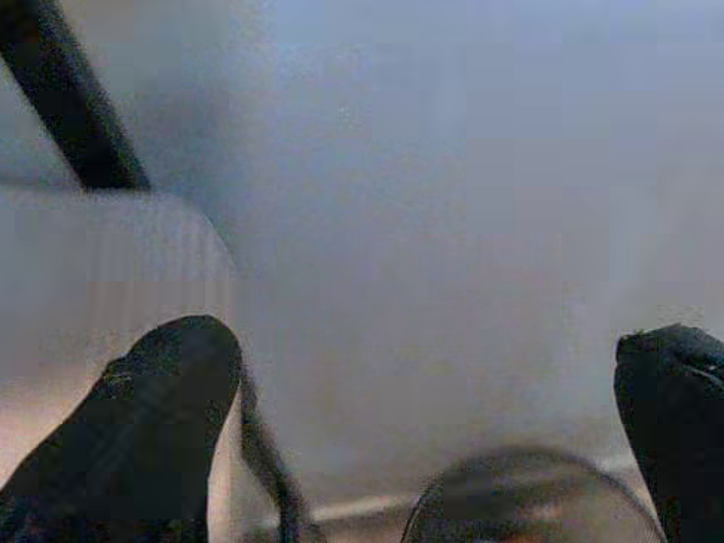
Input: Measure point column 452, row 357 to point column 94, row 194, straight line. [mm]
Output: 321mm
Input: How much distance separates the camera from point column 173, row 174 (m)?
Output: 0.299m
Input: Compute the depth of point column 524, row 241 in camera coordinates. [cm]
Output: 38.5cm
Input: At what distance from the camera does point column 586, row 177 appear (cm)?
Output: 34.8cm
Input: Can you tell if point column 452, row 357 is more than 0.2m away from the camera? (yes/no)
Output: yes
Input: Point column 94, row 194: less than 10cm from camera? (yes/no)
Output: no
